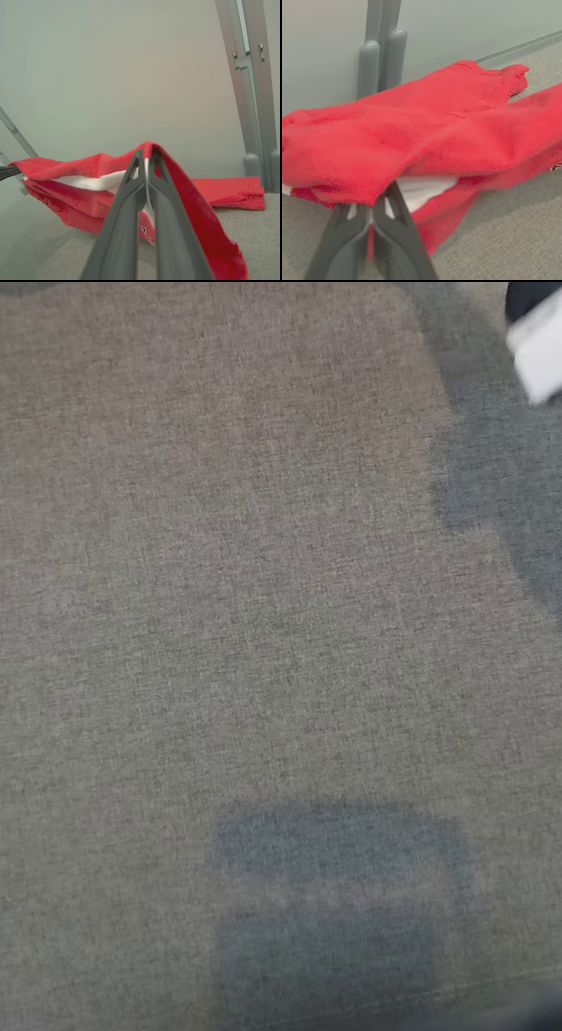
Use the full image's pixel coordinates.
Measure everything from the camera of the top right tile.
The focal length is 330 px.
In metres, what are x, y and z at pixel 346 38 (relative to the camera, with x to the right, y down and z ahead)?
(-0.124, -0.170, 0.533)

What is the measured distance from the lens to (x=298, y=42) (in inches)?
18.68

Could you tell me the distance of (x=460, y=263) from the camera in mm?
232

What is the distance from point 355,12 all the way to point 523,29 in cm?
53.3

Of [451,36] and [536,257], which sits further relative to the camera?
[451,36]

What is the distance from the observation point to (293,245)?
21.4 centimetres

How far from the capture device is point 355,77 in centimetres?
61.2

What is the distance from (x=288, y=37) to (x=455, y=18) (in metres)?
0.358

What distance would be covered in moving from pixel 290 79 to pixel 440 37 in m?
0.331

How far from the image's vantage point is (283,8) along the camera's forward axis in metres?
0.422

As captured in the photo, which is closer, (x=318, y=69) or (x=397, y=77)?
(x=318, y=69)

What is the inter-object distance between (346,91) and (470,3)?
30.1cm

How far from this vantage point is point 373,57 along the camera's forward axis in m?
0.589

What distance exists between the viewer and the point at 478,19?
29.17 inches

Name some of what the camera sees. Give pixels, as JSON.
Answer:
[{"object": "garment", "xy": [466, 125]}]

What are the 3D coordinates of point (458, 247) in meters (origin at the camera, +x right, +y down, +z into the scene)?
(0.026, 0.077, 0.239)

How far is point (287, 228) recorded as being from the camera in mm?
221
